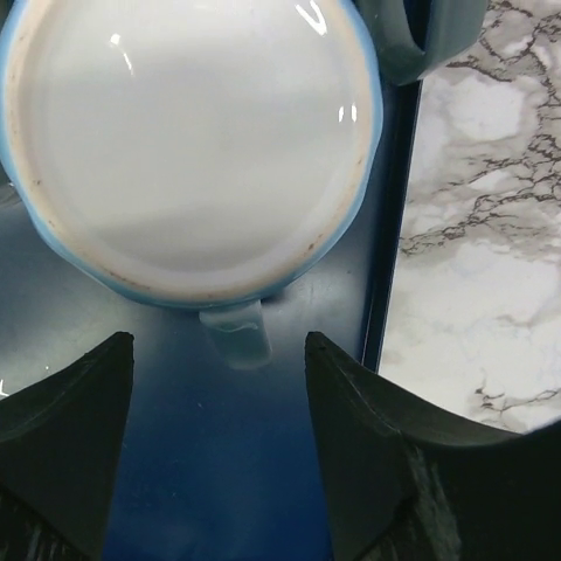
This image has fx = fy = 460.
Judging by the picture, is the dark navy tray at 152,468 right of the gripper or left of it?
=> left
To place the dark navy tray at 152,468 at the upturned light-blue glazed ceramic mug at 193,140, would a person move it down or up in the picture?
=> up
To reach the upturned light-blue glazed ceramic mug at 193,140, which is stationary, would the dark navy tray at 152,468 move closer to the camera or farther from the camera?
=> closer
